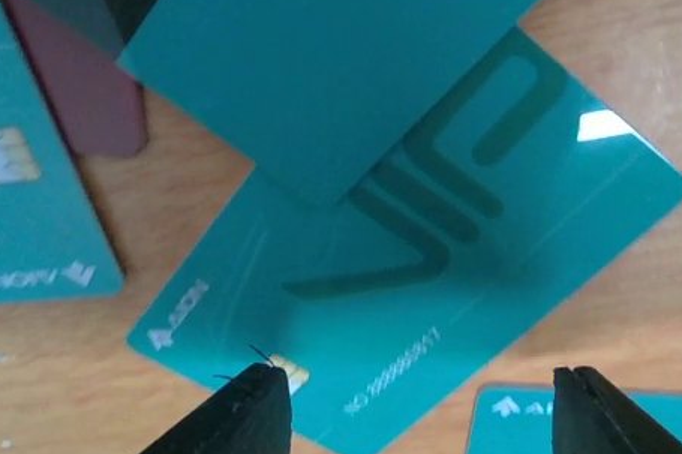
The teal card at (x=439, y=270) sits 0.021 meters from the gripper's fingertips.
